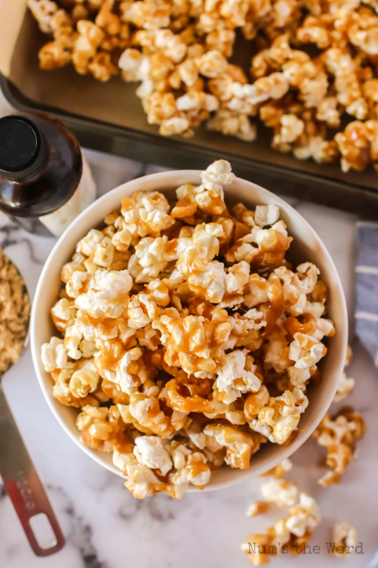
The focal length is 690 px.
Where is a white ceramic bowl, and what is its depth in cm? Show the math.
Location: (298, 254)
Edge pixels: (44, 267), (343, 351)
Span in pixels = sqrt((343 - 44)^2 + (351 - 267)^2) = 311 px
Actual span ≈ 15.2 cm
Depth = focal length * actual span / span in pixels = 690 * 15.2 / 311 = 33.7 cm
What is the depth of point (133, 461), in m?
0.326
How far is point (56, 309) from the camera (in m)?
0.340
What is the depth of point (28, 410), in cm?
40.1
